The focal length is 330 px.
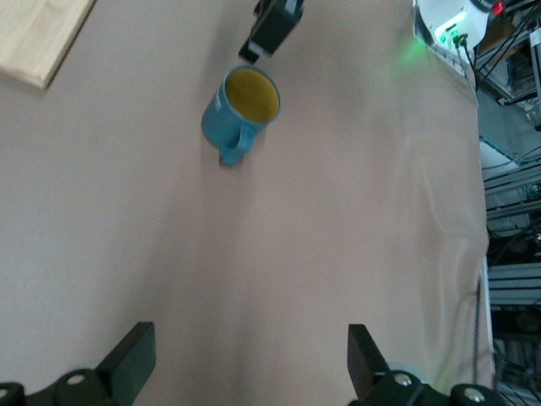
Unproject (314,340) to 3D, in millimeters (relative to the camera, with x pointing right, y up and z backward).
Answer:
(60, -196, -478)

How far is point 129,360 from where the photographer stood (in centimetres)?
12.4

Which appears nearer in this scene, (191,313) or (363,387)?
(363,387)

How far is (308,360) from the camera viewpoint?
46.5 centimetres

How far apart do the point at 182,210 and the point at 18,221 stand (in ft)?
0.567

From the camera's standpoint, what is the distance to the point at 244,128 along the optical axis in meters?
0.408

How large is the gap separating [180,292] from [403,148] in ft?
1.788

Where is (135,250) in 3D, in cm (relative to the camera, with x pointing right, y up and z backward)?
(-16.3, -5.3, -38.8)

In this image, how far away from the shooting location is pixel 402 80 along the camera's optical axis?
0.763 meters

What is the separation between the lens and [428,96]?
80.4 centimetres

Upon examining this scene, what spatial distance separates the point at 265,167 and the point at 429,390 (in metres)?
0.428

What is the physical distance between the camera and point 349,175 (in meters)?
0.597

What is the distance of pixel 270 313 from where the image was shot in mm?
454

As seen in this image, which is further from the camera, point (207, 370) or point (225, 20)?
point (225, 20)

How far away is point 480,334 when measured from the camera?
0.674m

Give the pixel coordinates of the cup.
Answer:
(241,106)

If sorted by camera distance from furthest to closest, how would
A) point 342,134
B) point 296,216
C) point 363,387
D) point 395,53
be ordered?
point 395,53, point 342,134, point 296,216, point 363,387

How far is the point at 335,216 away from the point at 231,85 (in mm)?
269
